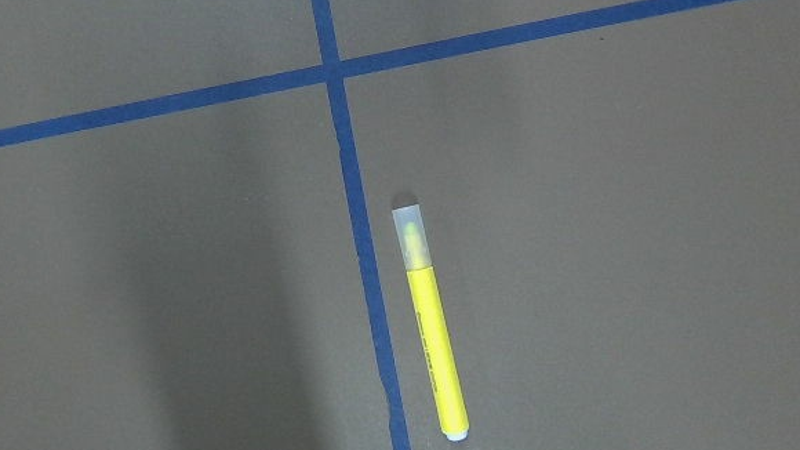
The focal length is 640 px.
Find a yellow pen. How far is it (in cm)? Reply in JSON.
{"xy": [408, 220], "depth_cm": 36.1}
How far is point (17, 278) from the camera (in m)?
0.379
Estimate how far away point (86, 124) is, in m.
0.374
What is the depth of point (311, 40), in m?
0.367
